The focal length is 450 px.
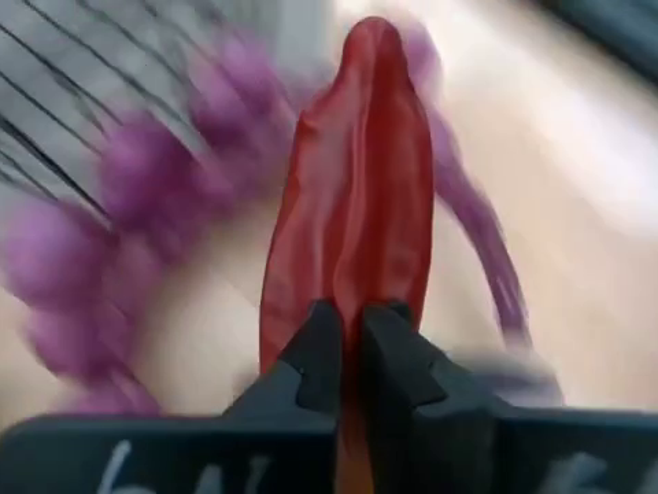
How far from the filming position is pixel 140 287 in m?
0.202

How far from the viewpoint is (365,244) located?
120mm

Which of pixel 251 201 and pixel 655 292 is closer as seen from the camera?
pixel 251 201

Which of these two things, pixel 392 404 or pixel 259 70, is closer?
pixel 392 404

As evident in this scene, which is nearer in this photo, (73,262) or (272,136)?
(73,262)

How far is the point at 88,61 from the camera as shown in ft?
0.949

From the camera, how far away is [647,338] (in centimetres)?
26.7

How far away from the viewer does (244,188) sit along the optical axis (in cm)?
21.7

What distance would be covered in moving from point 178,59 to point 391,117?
21.9cm

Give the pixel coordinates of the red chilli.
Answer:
(350, 314)

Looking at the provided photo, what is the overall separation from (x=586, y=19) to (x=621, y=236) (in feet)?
0.492

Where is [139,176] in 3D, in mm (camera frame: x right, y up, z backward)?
(-80, 30, -181)

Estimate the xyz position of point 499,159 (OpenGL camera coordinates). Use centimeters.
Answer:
(11.0, 5.6, -29.4)

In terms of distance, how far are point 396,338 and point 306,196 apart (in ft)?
0.179

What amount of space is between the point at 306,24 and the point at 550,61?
0.571 feet

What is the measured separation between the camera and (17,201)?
0.849 ft

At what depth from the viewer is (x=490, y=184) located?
28.8cm

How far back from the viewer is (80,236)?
0.182 m
